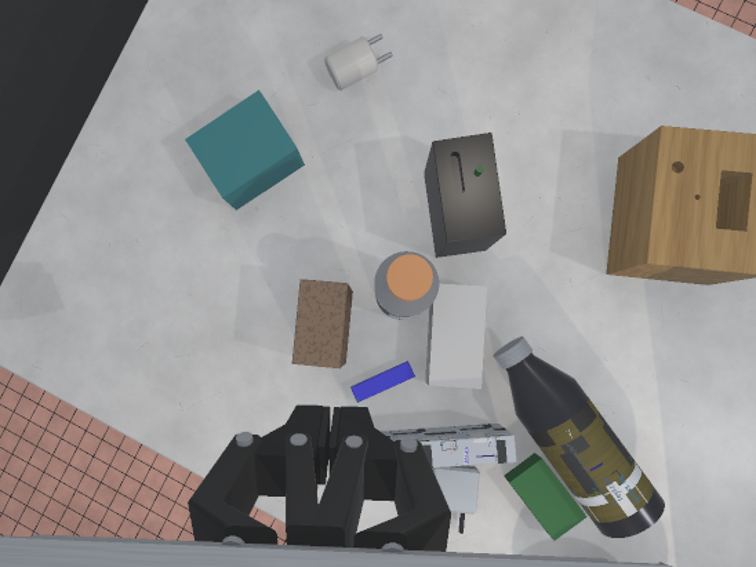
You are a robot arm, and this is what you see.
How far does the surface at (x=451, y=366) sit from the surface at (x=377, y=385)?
Roughly 69 millimeters
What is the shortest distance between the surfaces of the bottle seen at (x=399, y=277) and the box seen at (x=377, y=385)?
Roughly 37 millimeters
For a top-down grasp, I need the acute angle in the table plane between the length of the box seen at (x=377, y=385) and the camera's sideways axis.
Roughly 25°
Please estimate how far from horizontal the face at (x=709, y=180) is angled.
Roughly 0°
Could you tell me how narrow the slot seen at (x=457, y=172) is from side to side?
Roughly 8 millimeters
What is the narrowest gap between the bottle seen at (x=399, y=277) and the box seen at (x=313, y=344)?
Roughly 21 millimeters
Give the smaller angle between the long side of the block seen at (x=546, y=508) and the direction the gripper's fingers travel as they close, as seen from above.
Roughly 51°
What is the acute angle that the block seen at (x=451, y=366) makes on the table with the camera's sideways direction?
Roughly 87°
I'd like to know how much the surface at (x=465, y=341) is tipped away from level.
Roughly 0°
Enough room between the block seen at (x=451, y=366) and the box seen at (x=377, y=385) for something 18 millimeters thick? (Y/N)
N
